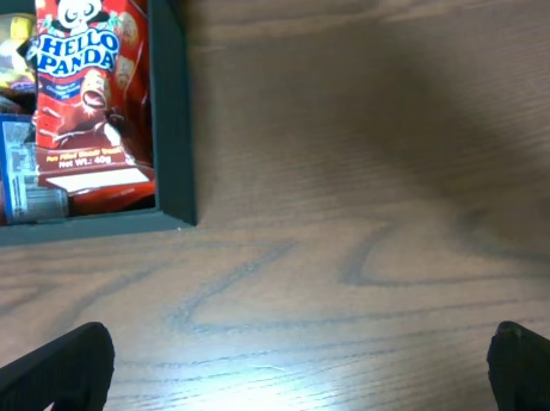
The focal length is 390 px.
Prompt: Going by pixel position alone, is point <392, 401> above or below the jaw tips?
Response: below

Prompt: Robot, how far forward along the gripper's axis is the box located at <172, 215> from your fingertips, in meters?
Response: 0.161

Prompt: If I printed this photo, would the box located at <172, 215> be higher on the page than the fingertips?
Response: yes

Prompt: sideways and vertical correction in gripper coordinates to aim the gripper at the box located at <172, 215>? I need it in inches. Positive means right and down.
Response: -3.4, 1.5

